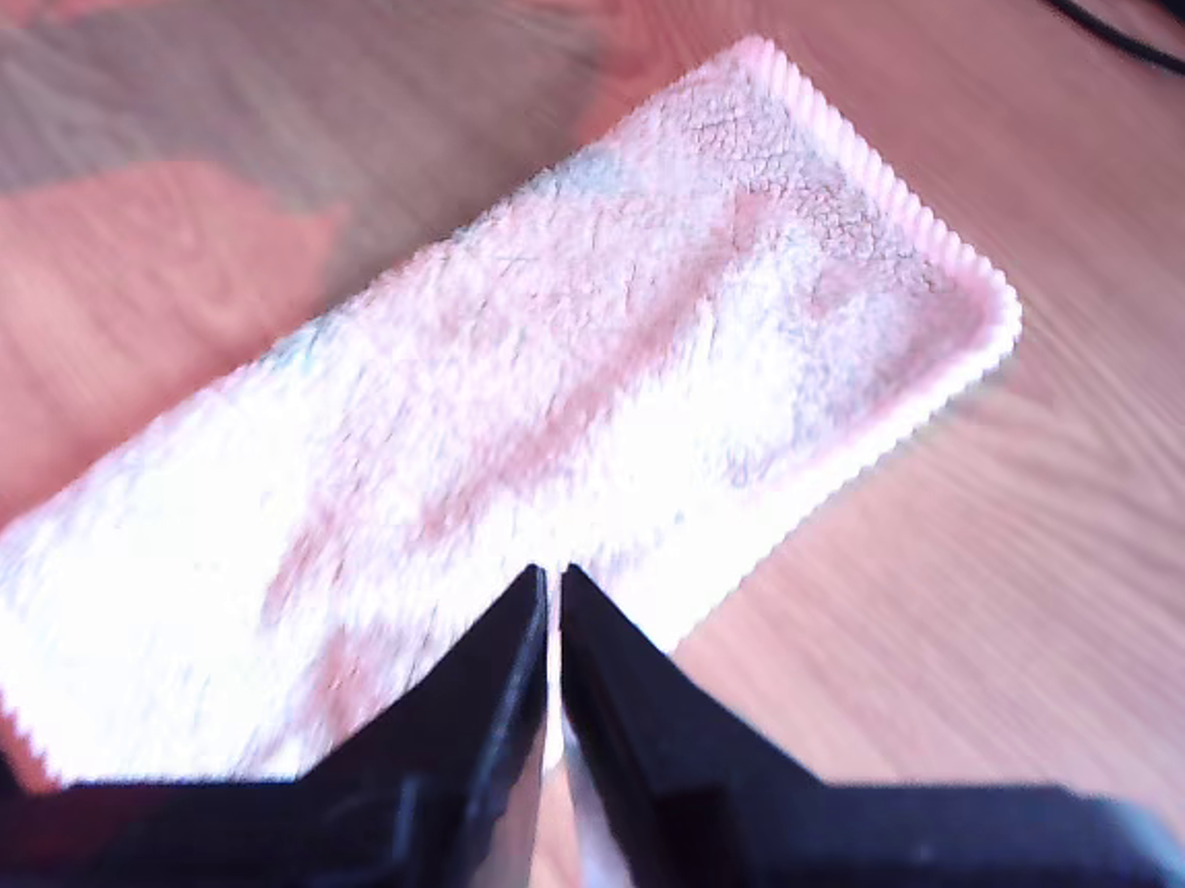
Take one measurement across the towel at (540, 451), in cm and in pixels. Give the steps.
True size ≈ 27.8 cm
Endpoints: (48, 772), (920, 205)
Size in the image = sqrt((920 - 48)^2 + (772 - 205)^2) = 1040 px
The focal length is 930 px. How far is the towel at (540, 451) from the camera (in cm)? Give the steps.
Distance = focal length * true size / size in the image = 930 * 27.8 / 1040 = 24.9 cm
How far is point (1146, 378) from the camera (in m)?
0.28
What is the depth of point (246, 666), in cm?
24.5
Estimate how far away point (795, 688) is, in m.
0.24
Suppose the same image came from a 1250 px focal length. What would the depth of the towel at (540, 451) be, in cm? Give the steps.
Distance = focal length * true size / size in the image = 1250 * 27.8 / 1040 = 33.4 cm
